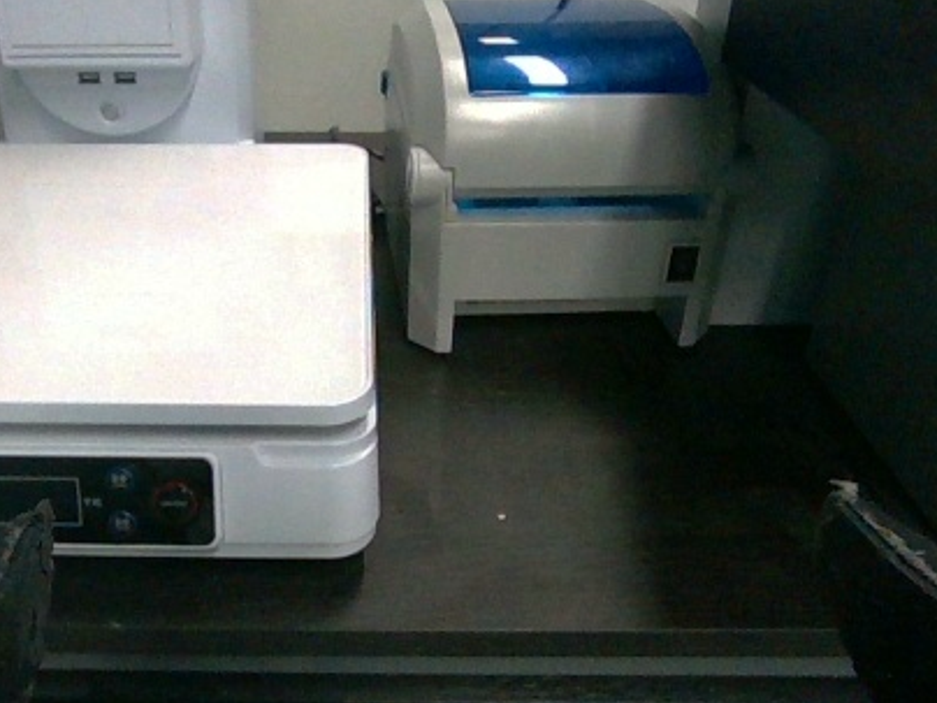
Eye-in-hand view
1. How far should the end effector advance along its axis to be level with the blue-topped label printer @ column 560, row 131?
approx. 38.8 centimetres
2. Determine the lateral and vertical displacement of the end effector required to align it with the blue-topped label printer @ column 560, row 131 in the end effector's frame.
right by 10.0 centimetres, down by 8.5 centimetres
